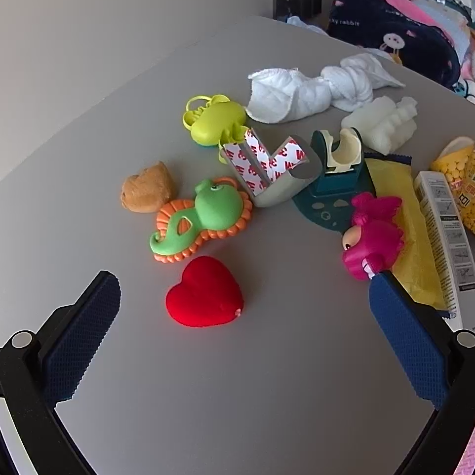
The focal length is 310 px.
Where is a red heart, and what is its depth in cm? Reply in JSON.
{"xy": [204, 292], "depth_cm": 18.0}
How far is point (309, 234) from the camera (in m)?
0.225
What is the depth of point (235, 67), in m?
0.365
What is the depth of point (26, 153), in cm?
28.8
